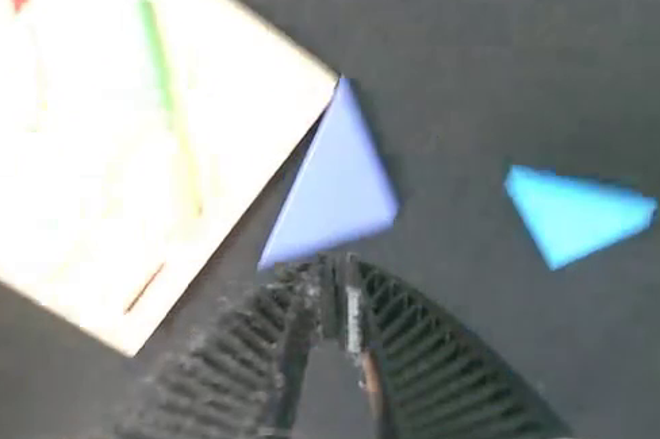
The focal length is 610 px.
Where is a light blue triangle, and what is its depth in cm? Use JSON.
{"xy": [575, 214], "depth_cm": 20.5}
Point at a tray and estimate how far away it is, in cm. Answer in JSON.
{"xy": [206, 227], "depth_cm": 20.6}
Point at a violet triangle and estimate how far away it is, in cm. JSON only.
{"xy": [337, 189], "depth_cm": 20.2}
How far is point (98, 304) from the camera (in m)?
0.215
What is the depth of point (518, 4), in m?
0.184
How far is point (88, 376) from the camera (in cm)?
22.7
